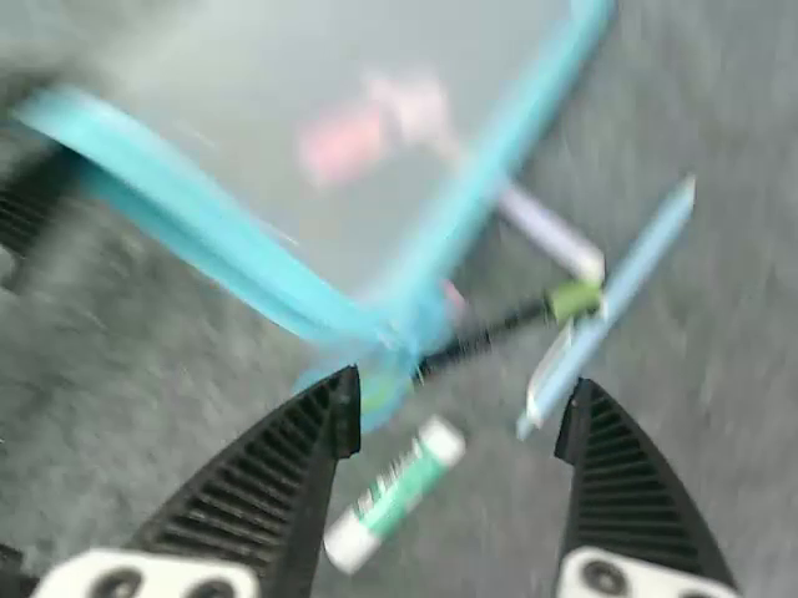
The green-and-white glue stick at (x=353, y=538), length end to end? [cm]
About 8.8cm, I think.
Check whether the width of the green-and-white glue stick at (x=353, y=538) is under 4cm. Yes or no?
yes
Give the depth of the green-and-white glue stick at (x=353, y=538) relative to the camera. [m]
0.276m or so.
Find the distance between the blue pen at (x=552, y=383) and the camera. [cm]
Looks like 27.2cm.
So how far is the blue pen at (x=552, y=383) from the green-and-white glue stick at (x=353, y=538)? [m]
It comes to 0.124m.
